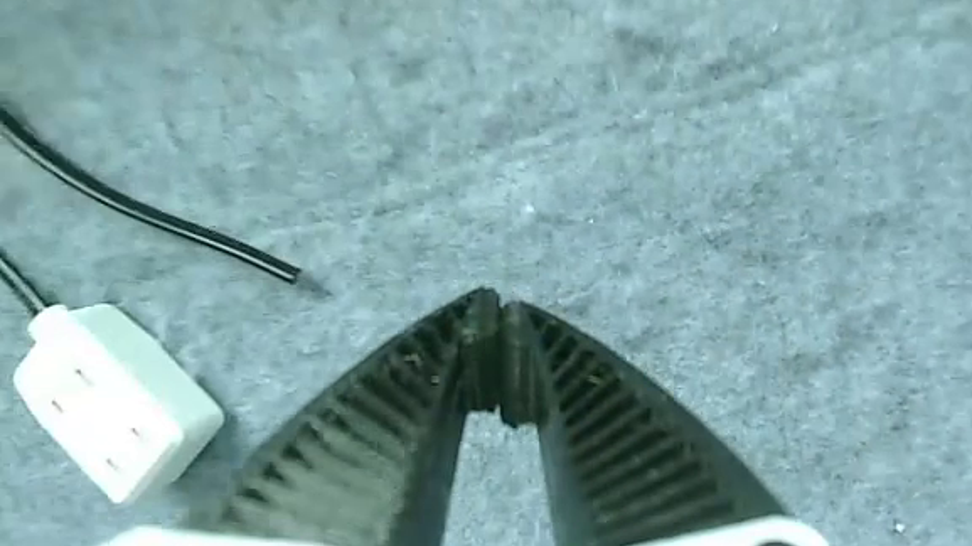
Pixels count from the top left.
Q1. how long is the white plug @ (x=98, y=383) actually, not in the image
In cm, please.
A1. close to 5.7 cm

